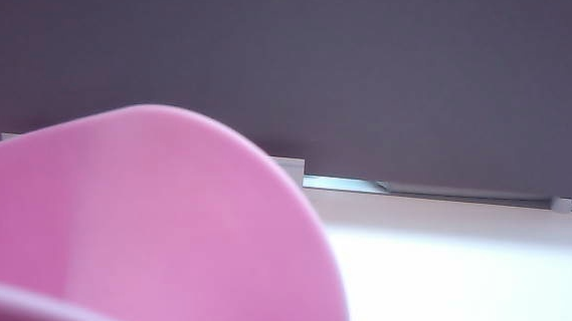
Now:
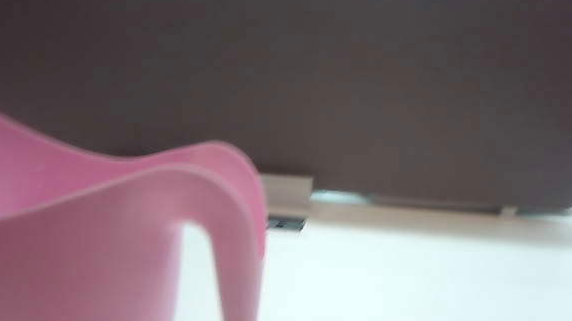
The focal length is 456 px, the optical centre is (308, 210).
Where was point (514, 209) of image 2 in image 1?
[570, 201]
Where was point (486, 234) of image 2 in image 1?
[541, 237]
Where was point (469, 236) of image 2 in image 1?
[522, 241]
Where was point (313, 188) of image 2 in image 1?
[306, 173]
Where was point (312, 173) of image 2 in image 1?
[304, 157]
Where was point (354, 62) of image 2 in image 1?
out of view
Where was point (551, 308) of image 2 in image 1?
out of view
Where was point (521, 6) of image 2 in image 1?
out of view
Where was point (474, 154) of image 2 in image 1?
[527, 129]
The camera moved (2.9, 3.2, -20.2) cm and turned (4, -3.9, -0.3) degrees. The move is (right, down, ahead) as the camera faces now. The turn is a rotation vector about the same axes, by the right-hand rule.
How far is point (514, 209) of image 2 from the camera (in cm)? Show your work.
Match in image 1: (570, 201)
Lens distortion: small
Without the rotation = (570, 201) rotated by (-4, 3.9, 0.3) degrees = (613, 235)
Disparity in x = 613 - 514 = 99 px
Pixels from centre = 613 - 308 = 305 px
Depth = (focal length * move right - pixels from centre * move ahead) / disparity = (456 * 2.9 - 305 * (-20.2)) / 99 = (1322.4 - (-6161)) / 99 = 7483.4 / 99 = 75.6 cm
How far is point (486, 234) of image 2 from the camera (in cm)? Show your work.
Match in image 1: (541, 237)
Lens distortion: small
Without the rotation = (541, 237) rotated by (-4, 3.9, 0.3) degrees = (583, 272)
Disparity in x = 583 - 486 = 97 px
Pixels from centre = 583 - 308 = 275 px
Depth = (focal length * move right - pixels from centre * move ahead) / disparity = (456 * 2.9 - 275 * (-20.2)) / 97 = (1322.4 - (-5555)) / 97 = 6877.4 / 97 = 70.9 cm
